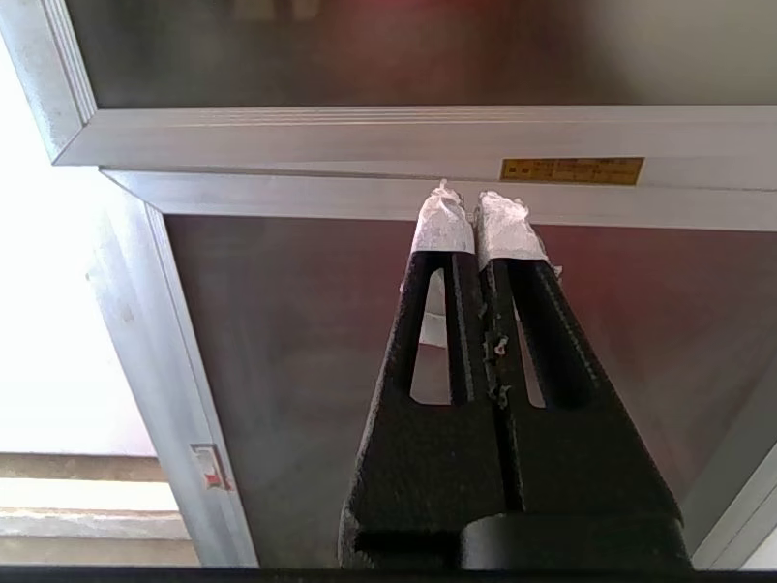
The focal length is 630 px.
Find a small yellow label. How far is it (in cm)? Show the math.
Position in the image: (571, 170)
Endpoints: (500, 171), (640, 171)
Size in pixels = 640 - 500 = 140 px
Real size ~ 8.7 cm
Depth = focal length * real size / size in pixels = 630 * 8.7 / 140 = 39.1 cm
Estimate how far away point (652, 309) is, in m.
0.471
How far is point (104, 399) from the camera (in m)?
0.893
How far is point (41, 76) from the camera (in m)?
0.355
